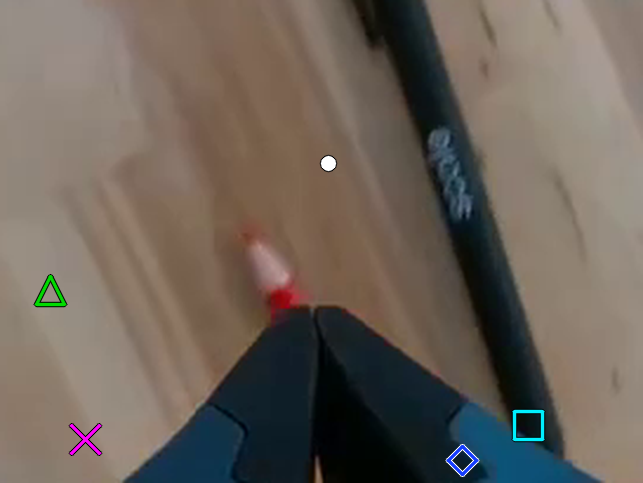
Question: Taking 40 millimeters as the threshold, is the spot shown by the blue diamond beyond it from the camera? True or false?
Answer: true

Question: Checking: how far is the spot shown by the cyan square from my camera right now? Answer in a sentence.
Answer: The camera sees the spot shown by the cyan square at a depth of 171 millimeters.

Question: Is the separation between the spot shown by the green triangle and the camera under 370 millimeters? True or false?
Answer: true

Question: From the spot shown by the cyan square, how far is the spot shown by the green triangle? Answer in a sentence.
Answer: distance from the spot shown by the cyan square to the spot shown by the green triangle is roughly 107 millimeters

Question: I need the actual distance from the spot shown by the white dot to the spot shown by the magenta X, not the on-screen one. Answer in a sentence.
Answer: Taking depth into account, the spot shown by the white dot and the spot shown by the magenta X are 80 millimeters apart.

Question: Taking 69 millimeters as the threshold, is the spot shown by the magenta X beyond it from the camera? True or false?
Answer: true

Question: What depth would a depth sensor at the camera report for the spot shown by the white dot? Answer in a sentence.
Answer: The distance between the lens and the spot shown by the white dot is 163 millimeters.

